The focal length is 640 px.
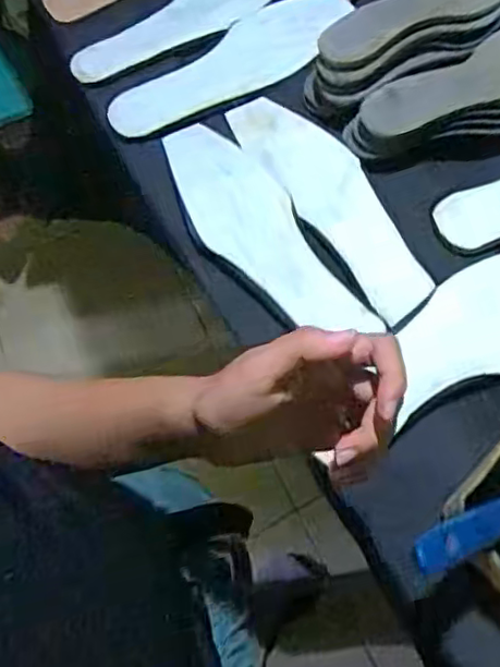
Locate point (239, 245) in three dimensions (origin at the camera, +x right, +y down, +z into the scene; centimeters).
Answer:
(-0.8, -7.6, 54.1)

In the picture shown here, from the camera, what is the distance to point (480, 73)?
0.54m

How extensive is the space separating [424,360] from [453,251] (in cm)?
11.5

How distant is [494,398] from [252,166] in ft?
0.92

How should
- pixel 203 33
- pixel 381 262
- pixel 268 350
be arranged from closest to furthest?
pixel 268 350 < pixel 381 262 < pixel 203 33

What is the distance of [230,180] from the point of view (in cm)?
56.0

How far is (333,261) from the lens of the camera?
0.54m

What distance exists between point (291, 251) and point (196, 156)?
0.14 m

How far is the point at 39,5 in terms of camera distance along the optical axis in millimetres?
706

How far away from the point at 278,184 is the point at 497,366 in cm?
23.6

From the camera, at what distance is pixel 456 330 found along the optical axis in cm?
49.1

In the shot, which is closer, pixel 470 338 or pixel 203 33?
pixel 470 338

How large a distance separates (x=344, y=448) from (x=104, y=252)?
37.8 cm

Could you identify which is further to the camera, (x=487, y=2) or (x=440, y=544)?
(x=487, y=2)

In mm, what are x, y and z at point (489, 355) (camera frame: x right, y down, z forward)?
(185, 16, 483)

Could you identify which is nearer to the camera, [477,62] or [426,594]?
[426,594]

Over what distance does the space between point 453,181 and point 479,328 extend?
14.9 centimetres

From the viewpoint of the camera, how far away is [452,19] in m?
0.55

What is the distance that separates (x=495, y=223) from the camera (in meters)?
0.53

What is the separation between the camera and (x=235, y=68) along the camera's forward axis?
2.014 ft

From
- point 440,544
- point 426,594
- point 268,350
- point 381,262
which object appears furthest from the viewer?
point 381,262

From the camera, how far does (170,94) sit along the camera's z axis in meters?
0.61

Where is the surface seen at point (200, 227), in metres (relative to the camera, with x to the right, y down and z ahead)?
(-0.042, -0.095, 0.560)
